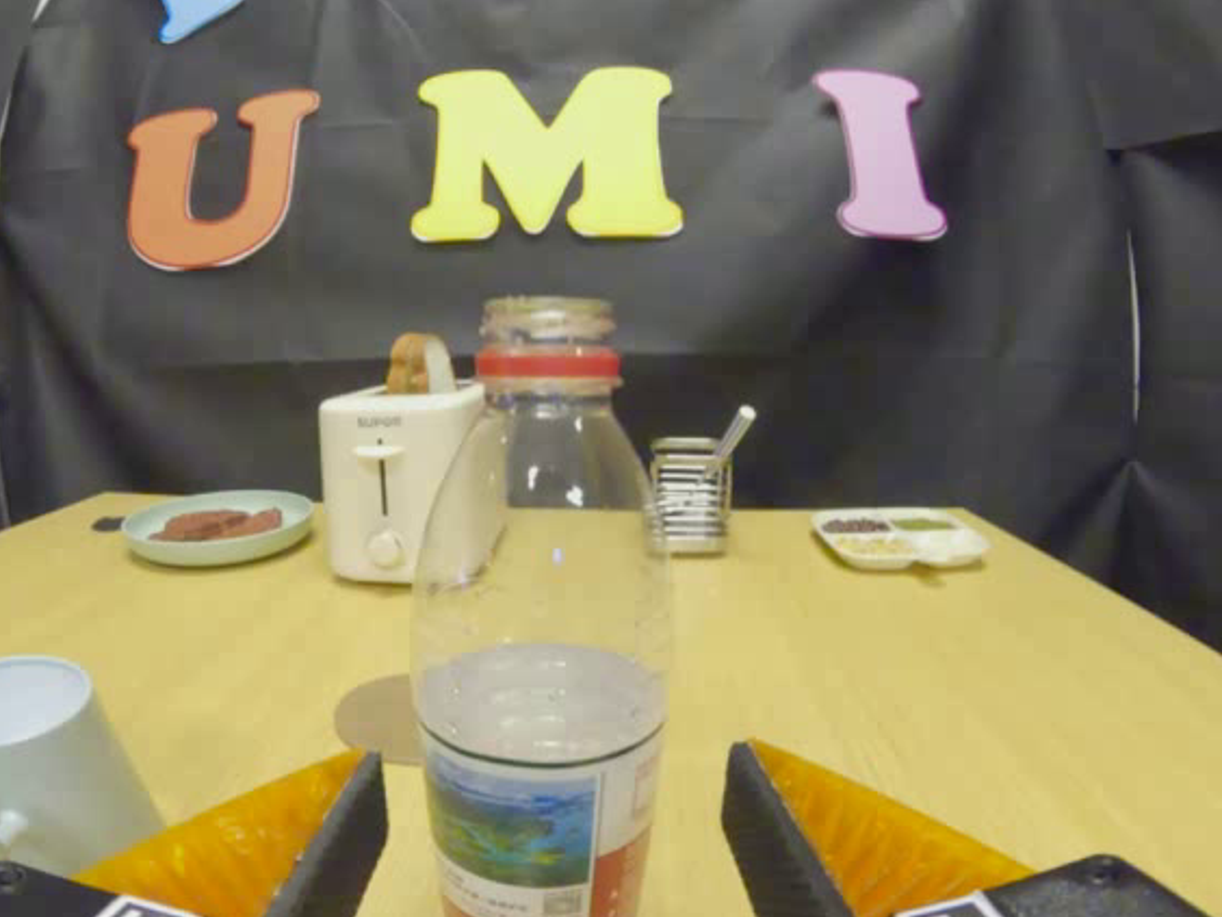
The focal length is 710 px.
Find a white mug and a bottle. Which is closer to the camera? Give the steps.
White mug: at (5, 714), depth ≈ 19.1 cm
Bottle: at (544, 545), depth ≈ 15.0 cm
Depths: 15.0 < 19.1
Closer to the camera: bottle
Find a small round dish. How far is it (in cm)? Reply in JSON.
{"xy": [228, 551], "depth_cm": 59.3}
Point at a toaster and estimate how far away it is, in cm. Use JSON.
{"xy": [391, 432], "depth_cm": 51.8}
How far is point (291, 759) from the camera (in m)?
0.32
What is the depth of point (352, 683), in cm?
39.9
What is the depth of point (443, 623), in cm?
15.4
